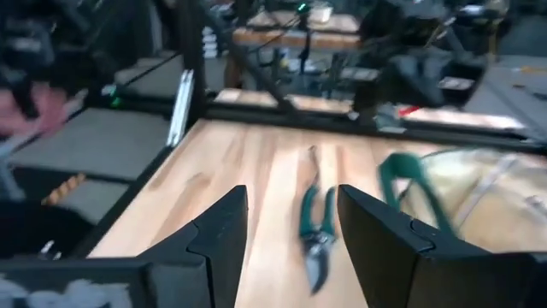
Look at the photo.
To reach the handle seen at (306, 222), how far do I go left or right, up or down, forward or back? Answer in cm.
right by 3.3; down by 15.9; forward by 21.5
